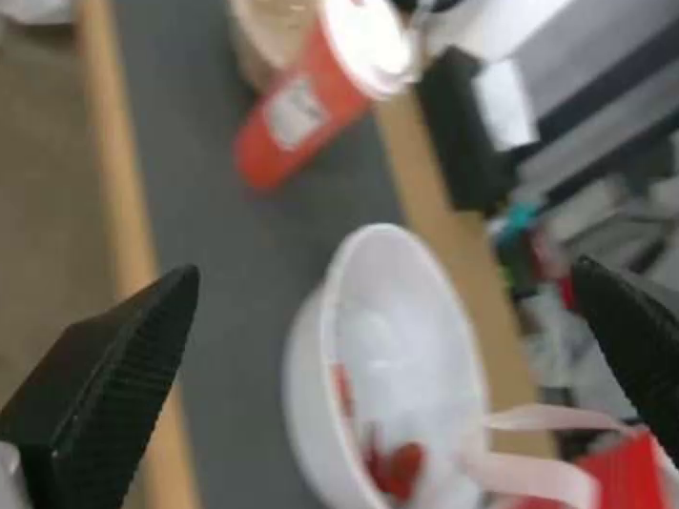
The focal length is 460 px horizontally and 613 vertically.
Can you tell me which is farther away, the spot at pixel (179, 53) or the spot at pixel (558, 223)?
the spot at pixel (558, 223)
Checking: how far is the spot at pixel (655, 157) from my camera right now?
about 1611 mm
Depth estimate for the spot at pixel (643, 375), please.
about 99 mm
